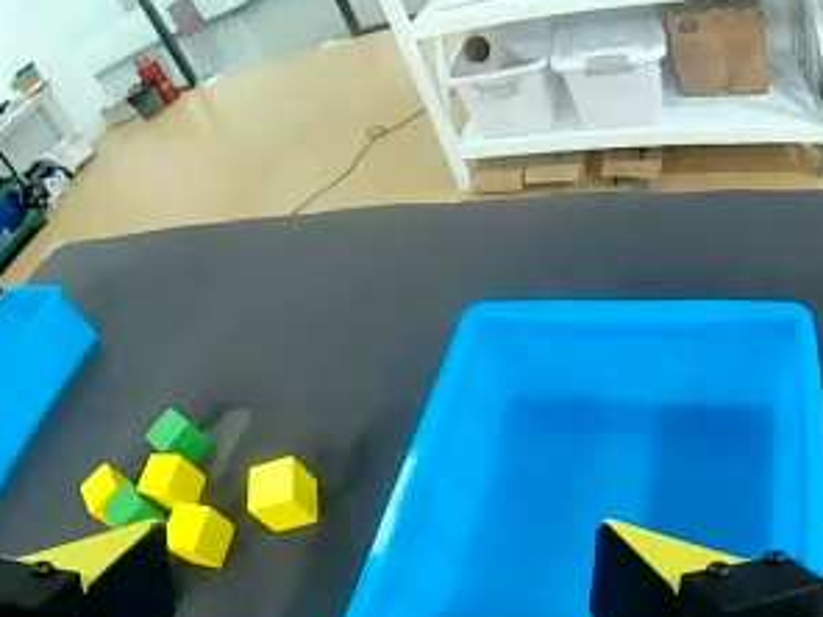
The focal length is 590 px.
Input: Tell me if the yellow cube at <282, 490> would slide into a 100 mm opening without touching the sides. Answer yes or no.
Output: Yes
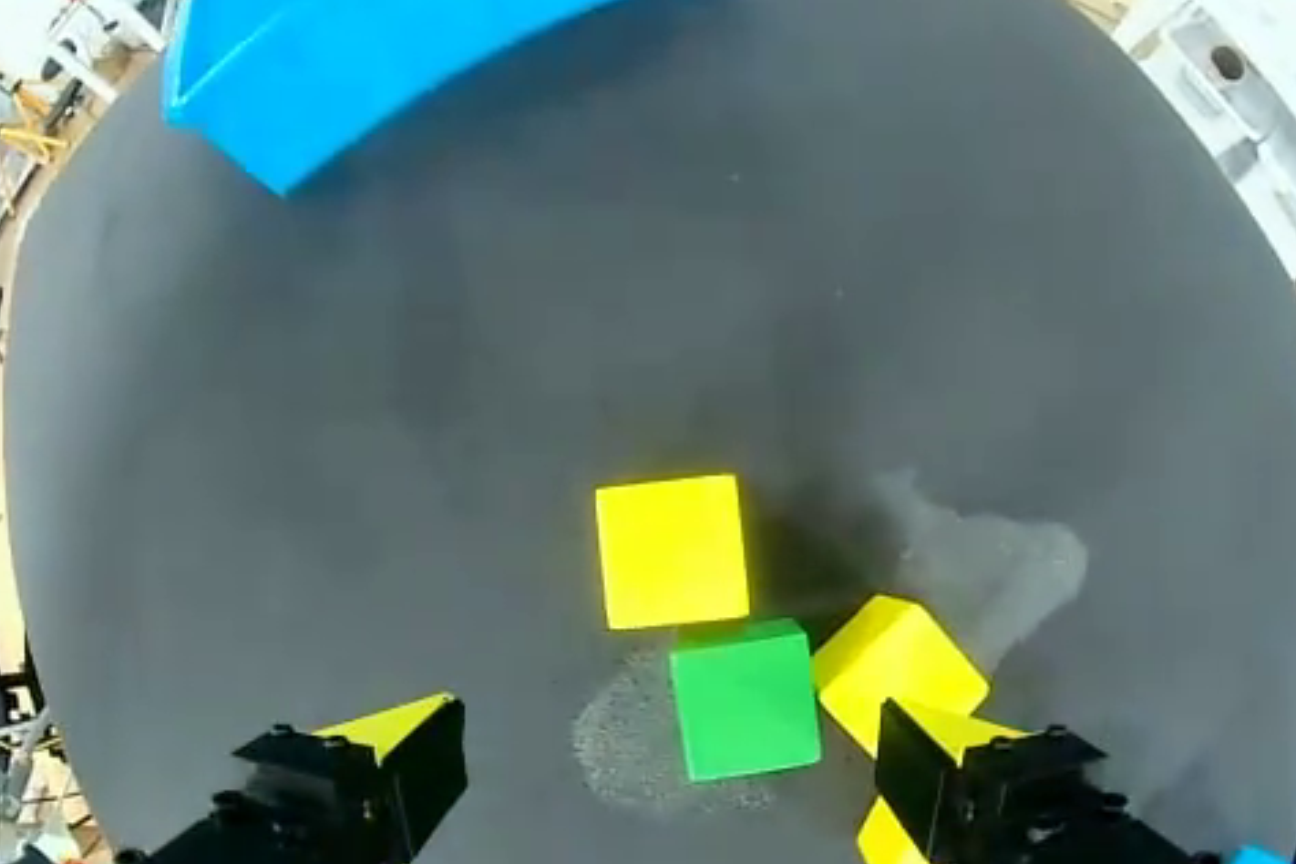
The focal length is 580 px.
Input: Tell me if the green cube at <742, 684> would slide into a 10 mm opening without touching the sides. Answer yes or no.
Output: No
